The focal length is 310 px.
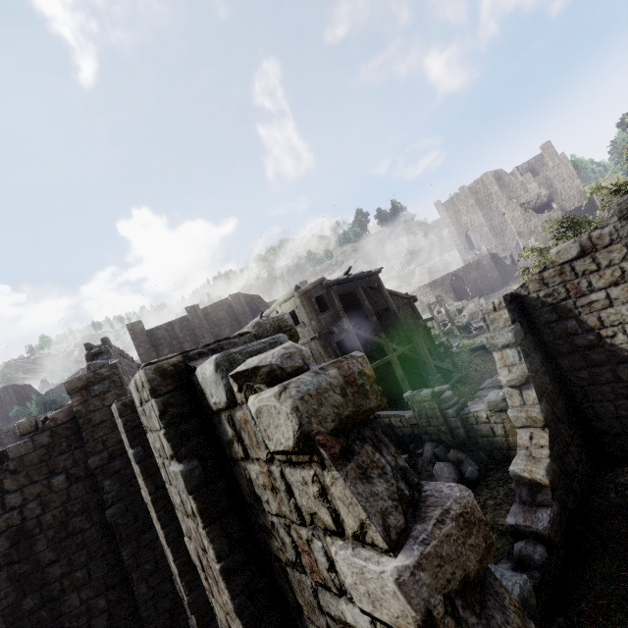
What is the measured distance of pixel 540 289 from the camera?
346 inches

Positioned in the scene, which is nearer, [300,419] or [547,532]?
[300,419]

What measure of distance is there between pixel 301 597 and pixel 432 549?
5.58 feet

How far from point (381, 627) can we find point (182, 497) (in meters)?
2.35

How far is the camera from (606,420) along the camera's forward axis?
8453mm

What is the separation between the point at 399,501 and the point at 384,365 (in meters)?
20.7

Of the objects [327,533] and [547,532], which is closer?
[327,533]

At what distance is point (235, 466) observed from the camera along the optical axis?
3020 mm

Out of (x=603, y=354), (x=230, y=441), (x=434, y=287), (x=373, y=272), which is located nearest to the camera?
(x=230, y=441)

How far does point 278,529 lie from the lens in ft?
8.68

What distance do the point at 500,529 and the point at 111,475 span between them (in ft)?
33.8

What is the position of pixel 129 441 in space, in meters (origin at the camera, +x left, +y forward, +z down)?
(3.76, 6.39, 2.59)

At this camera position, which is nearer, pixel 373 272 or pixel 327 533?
pixel 327 533

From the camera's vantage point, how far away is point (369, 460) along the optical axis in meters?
1.99

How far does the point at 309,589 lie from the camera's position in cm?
249

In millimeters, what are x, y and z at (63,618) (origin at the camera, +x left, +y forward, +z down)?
(6300, 7891, 7656)

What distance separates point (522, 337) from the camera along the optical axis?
337 inches

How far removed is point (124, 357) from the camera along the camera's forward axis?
1403 centimetres

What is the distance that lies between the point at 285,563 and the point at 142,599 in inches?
346

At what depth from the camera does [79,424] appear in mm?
8641

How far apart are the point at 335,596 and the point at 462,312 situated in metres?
44.3

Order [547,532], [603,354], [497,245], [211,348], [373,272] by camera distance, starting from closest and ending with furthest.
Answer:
[211,348], [547,532], [603,354], [373,272], [497,245]

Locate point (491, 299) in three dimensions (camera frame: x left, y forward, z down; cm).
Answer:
(-2212, 3922, -178)
